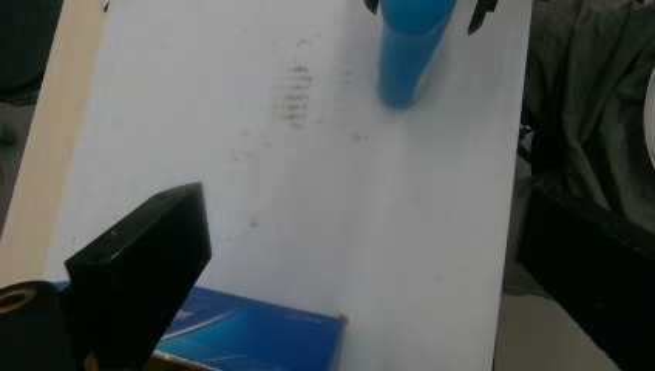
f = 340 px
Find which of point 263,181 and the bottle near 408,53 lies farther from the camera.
Point 263,181

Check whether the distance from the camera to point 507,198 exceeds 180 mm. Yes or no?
Yes

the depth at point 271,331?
27.2 cm

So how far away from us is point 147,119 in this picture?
39.8 cm

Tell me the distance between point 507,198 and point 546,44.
28.2 cm

